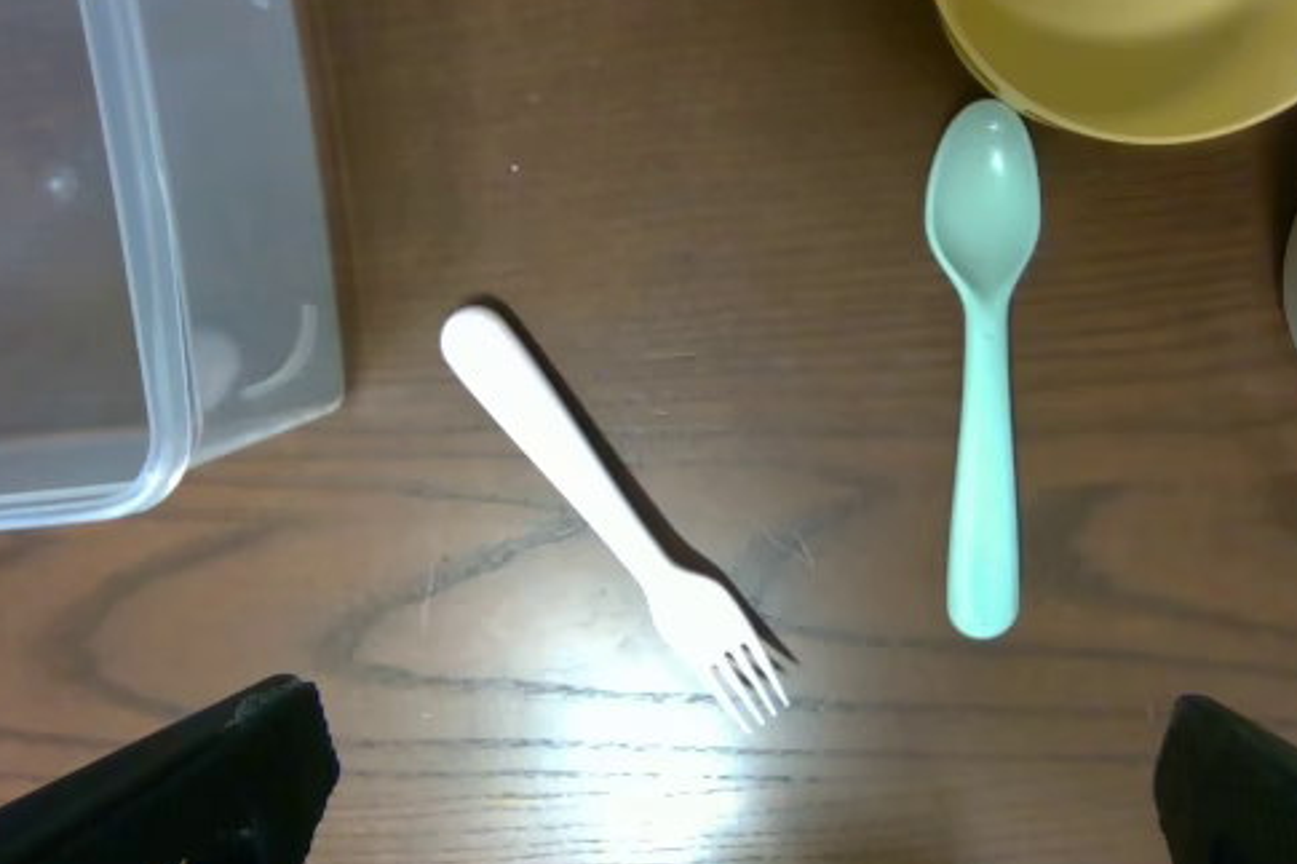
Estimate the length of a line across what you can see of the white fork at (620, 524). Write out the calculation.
True span: about 16.5 cm
Edge pixels: (449, 317), (776, 713)
Span in the image = sqrt((776 - 449)^2 + (713 - 317)^2) = 514 px
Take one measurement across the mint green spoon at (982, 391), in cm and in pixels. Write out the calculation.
True span: about 16.1 cm
Edge pixels: (982, 100), (982, 637)
Span in the image = 637 - 100 = 537 px
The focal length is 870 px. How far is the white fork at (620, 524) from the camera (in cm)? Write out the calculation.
Distance = focal length * true span / span in the image = 870 * 16.5 / 514 = 27.9 cm
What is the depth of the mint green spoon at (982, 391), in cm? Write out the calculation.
Distance = focal length * true span / span in the image = 870 * 16.1 / 537 = 26.1 cm
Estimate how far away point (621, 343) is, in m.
0.271
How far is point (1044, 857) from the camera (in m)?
0.289
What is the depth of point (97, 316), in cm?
27.8
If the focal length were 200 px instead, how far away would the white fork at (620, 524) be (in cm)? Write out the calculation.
Distance = focal length * true span / span in the image = 200 * 16.5 / 514 = 6.4 cm
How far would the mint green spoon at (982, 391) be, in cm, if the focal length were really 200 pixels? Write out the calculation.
Distance = focal length * true span / span in the image = 200 * 16.1 / 537 = 6.0 cm
